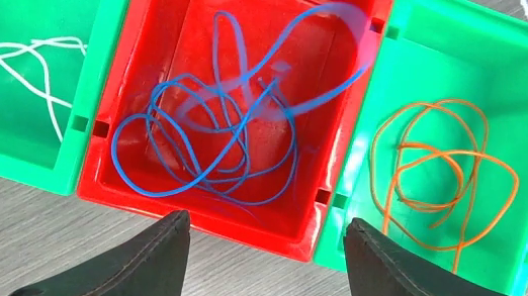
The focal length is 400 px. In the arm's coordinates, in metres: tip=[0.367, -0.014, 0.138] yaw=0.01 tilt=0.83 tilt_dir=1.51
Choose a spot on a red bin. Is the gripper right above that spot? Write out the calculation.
Red bin: at (140, 57)
Spot straight below the gripper: (255, 195)
Error right in the picture ≈ -0.058 m
Error up in the picture ≈ 0.075 m
Picture right, in the arm's axes = (cos(yaw), sin(yaw)) = (cos(0.01), sin(0.01)) = (1.000, 0.010)
Picture up, in the arm's axes = (-sin(yaw), cos(yaw)) = (-0.010, 1.000)
Move = error right * picture right + error up * picture up = -0.058 * (1.000, 0.010) + 0.075 * (-0.010, 1.000) = (-0.059, 0.074) m
New position = tip + move = (0.367, -0.014) + (-0.059, 0.074) = (0.308, 0.060) m
Distance to move = sqrt((-0.059)^2 + 0.074^2) = 0.095 m
Lined up (within 0.02 m)? 0.095 >= 0.02, so no
